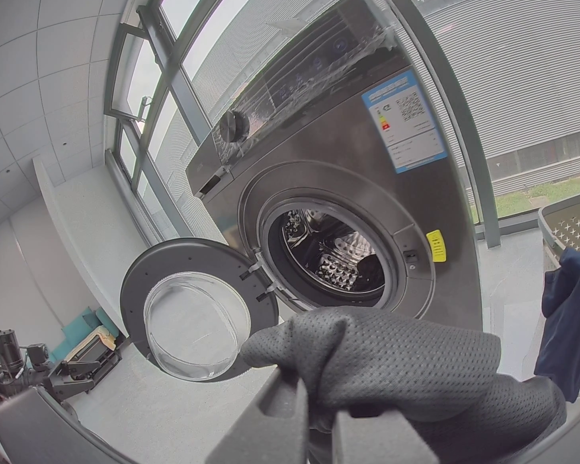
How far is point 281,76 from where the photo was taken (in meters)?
0.25

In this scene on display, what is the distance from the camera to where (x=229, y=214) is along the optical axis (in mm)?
518

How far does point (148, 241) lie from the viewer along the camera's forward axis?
3412mm

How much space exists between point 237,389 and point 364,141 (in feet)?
3.48

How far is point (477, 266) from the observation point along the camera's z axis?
0.22 meters

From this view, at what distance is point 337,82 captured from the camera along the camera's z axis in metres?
0.21

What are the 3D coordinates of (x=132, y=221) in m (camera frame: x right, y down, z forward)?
(-2.860, -0.179, 3.286)

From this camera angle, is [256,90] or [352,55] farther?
[256,90]

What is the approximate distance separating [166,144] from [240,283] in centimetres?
218.0

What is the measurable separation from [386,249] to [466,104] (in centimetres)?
70.1

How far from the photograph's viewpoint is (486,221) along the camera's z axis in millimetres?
639

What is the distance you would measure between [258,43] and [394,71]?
124.2 cm

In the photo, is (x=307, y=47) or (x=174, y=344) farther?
(x=174, y=344)

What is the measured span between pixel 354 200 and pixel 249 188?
0.22 m

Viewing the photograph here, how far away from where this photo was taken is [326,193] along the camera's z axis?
12.98 inches

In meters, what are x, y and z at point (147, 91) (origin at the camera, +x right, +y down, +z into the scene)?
(-1.559, -1.457, 1.705)

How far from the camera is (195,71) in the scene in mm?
1299

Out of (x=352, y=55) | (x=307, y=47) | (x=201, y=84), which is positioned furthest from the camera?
(x=201, y=84)

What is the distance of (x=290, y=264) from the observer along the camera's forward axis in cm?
56.8

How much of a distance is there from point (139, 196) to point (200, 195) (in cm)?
373.4

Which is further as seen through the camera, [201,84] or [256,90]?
[201,84]

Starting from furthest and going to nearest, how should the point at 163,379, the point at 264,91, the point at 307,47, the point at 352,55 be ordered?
the point at 163,379 → the point at 264,91 → the point at 307,47 → the point at 352,55

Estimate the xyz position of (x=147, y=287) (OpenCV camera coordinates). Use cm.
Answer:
(-37.6, 14.3, 48.0)
